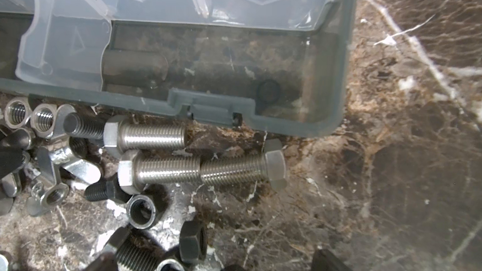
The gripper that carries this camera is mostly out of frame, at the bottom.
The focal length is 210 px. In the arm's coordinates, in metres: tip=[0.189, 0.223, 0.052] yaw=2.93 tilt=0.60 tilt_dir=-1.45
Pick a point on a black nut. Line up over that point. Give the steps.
Black nut: at (192, 239)
Going straight down, the gripper lands at: (228, 231)
Error right in the picture ≈ -0.018 m
Error up in the picture ≈ 0.001 m
Picture right, in the arm's axes = (cos(yaw), sin(yaw)) = (cos(2.93), sin(2.93)) = (-0.978, 0.210)
Picture up, in the arm's axes = (-sin(yaw), cos(yaw)) = (-0.210, -0.978)
Move = error right · picture right + error up · picture up = -0.018 · (-0.978, 0.210) + 0.001 · (-0.210, -0.978) = (0.017, -0.005) m
New position = tip + move = (0.189, 0.223) + (0.017, -0.005) = (0.206, 0.218) m
Length of the move = √(0.017² + (-0.005)²) = 0.018 m
Lined up before moving (within 0.02 m)? 0.018 < 0.02, so yes
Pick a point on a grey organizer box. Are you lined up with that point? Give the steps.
Grey organizer box: at (217, 74)
Going straight down, the gripper lands at: (228, 231)
Error right in the picture ≈ -0.006 m
Error up in the picture ≈ 0.097 m
Picture right, in the arm's axes = (cos(yaw), sin(yaw)) = (cos(2.93), sin(2.93)) = (-0.978, 0.210)
Picture up, in the arm's axes = (-sin(yaw), cos(yaw)) = (-0.210, -0.978)
Move = error right · picture right + error up · picture up = -0.006 · (-0.978, 0.210) + 0.097 · (-0.210, -0.978) = (-0.015, -0.096) m
New position = tip + move = (0.189, 0.223) + (-0.015, -0.096) = (0.174, 0.127) m
Length of the move = √((-0.015)² + (-0.096)²) = 0.097 m
Lined up (within 0.02 m)? 0.097 ≥ 0.02, so no
